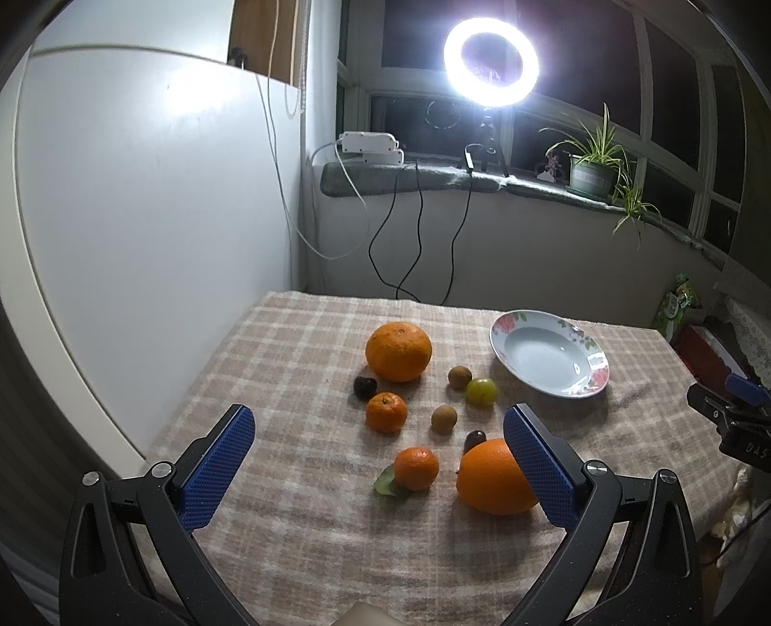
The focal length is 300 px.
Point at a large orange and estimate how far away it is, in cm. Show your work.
Pixel: (397, 350)
Edges: (369, 337), (427, 365)
Apparent size = √((427 − 369)² + (365 − 337)²) = 64 px
Physical size ≈ 7.1 cm
Depth = focal length × physical size ÷ apparent size = 300 × 7.1 ÷ 64 = 33.3 cm
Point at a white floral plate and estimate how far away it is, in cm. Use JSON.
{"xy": [539, 346], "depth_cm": 38.0}
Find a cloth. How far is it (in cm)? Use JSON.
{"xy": [301, 538], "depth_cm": 17.8}
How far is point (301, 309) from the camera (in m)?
0.448
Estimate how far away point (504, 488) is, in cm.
17.2
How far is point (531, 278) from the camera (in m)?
0.715
